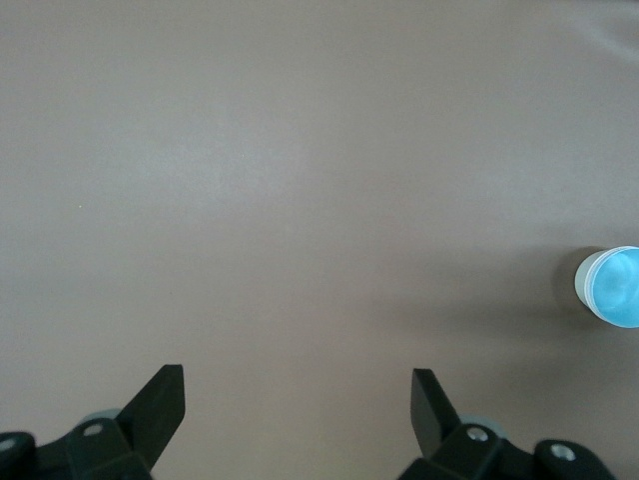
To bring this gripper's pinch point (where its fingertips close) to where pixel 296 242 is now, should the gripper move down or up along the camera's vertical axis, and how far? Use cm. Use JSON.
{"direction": "up", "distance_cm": 6.5}

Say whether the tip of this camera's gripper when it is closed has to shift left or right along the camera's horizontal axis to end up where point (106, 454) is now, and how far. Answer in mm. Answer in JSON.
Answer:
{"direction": "left", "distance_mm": 47}

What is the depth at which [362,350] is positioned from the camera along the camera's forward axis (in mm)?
641

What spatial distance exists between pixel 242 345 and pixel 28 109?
527 mm

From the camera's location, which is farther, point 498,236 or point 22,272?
point 22,272

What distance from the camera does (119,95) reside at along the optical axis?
62.6 cm

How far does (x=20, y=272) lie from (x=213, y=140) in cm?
40.6

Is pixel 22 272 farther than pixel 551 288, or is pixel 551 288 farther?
pixel 22 272

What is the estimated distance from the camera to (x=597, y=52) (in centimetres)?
58.9

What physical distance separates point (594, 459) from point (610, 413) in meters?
0.698

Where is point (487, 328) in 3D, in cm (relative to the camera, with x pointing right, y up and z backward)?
(26.9, -13.7, -62.8)

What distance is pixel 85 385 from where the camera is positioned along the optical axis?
2.199ft

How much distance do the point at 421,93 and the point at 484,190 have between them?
7.18 inches

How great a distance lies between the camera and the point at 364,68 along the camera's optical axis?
606 mm

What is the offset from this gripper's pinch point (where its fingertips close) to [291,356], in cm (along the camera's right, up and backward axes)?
(-4.3, -12.6, -48.4)

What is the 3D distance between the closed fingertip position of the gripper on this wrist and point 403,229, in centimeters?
48.8

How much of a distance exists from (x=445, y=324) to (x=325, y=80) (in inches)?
17.18

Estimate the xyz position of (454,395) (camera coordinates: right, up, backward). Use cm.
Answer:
(21.9, -25.0, -63.8)

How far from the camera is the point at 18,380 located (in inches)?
26.56

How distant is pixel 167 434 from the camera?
0.445 ft

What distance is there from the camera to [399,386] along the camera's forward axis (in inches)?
25.27

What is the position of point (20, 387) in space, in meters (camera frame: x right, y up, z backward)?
(-0.532, -0.252, -0.675)

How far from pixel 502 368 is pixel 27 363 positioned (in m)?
0.813

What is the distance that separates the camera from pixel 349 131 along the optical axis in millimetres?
615

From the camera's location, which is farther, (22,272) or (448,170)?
(22,272)
